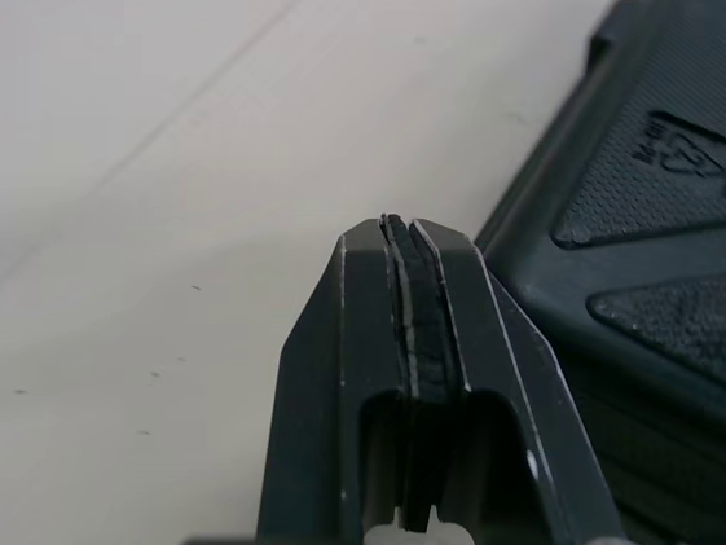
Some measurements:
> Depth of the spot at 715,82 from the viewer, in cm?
11.5 cm
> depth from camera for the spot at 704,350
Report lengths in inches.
3.0 in
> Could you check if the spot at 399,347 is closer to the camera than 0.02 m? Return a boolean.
false
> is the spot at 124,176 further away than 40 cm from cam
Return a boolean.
false
